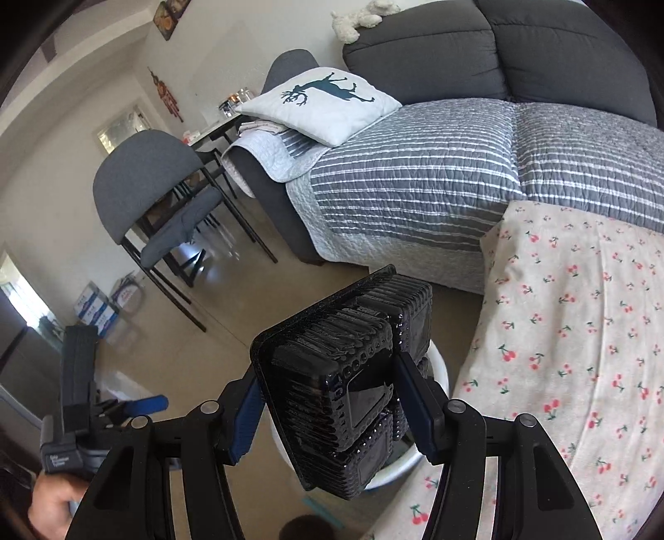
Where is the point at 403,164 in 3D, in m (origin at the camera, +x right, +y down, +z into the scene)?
(0.122, -0.224, 0.398)

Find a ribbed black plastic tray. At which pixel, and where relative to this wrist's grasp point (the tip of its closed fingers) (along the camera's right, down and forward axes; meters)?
[332, 398], offset (-0.002, 0.000, -0.046)

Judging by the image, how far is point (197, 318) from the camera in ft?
3.684

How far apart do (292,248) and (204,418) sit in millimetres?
902

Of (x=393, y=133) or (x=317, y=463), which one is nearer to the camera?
(x=317, y=463)

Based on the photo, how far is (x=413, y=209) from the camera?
43.4 centimetres

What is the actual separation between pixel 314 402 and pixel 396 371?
0.040 metres

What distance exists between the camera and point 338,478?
0.100 m

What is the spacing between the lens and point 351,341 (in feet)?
0.315

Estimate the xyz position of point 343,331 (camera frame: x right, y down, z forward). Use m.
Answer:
(0.004, 0.016, 0.102)

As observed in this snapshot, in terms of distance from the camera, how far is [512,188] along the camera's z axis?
286 mm

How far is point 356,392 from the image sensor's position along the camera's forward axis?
0.306 ft

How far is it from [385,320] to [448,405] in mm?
46

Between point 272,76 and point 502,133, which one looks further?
point 272,76

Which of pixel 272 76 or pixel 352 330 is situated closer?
pixel 352 330

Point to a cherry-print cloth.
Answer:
(560, 332)

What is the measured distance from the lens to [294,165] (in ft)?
2.012

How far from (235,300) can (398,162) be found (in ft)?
2.950

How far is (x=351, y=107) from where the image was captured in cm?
54.9
